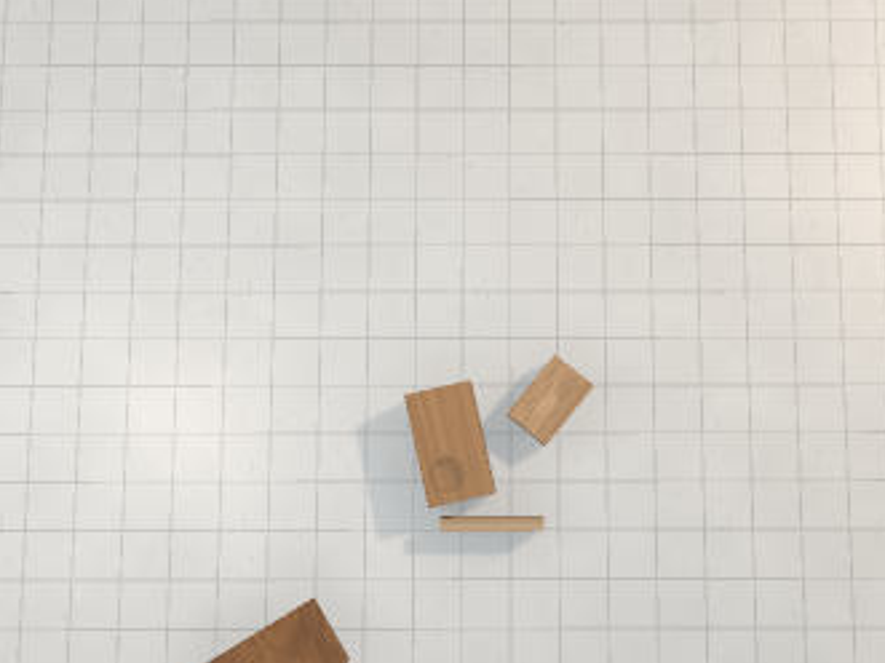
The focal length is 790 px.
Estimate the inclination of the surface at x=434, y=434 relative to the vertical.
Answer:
90°
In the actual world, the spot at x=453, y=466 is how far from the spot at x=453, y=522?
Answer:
1.4 inches
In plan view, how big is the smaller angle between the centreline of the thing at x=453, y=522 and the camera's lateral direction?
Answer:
0°
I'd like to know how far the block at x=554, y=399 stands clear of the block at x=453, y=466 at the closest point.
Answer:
0.7 inches
